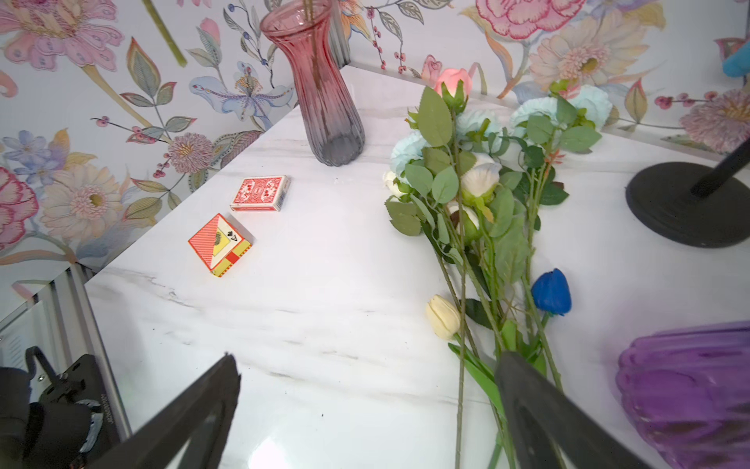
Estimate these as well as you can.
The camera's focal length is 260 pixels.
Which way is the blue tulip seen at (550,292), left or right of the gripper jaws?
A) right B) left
A
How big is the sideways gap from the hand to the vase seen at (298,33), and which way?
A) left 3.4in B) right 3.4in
A
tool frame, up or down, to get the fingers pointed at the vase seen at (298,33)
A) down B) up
B
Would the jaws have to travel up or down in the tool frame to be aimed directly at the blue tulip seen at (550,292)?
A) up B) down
B
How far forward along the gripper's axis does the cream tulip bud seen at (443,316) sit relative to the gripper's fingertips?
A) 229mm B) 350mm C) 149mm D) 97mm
C
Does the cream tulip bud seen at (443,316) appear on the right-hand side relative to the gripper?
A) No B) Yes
B
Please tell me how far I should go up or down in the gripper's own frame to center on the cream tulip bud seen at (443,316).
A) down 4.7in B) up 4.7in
A
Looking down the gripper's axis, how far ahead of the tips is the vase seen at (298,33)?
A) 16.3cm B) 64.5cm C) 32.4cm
C
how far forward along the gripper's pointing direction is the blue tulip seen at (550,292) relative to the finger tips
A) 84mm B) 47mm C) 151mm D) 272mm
C
